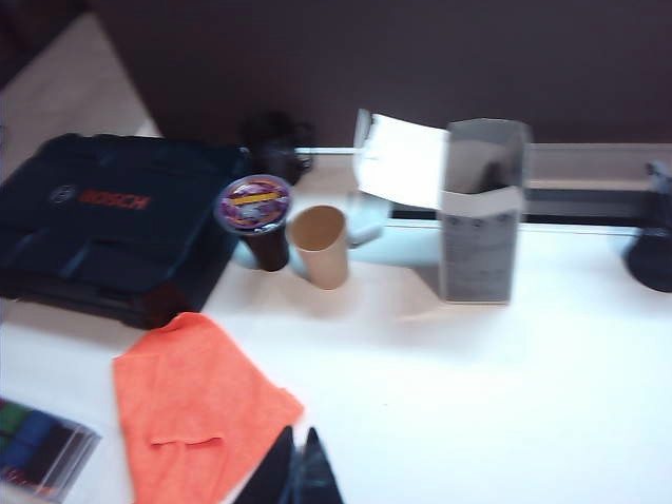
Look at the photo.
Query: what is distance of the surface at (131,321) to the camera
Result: It's roughly 62.7 centimetres from the lens.
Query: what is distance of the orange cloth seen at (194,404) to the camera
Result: It's roughly 54.3 centimetres from the lens.
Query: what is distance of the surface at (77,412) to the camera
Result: It's roughly 57.4 centimetres from the lens.
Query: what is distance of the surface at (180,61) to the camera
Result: It's roughly 70.2 centimetres from the lens.
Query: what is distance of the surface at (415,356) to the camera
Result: It's roughly 54.6 centimetres from the lens.
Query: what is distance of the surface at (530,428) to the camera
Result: It's roughly 47.5 centimetres from the lens.
